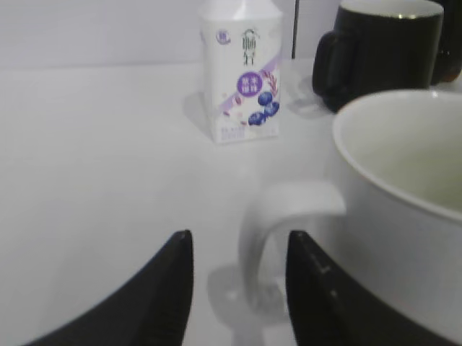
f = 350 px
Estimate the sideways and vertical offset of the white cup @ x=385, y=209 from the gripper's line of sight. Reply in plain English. About 4.1 cm right and 2.7 cm up.
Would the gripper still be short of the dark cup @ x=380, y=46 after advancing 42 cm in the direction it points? no
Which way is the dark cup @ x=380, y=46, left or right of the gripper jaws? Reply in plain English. Easy: right.
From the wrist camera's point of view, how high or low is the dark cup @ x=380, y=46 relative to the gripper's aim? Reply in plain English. Nudge it 6.0 cm up.
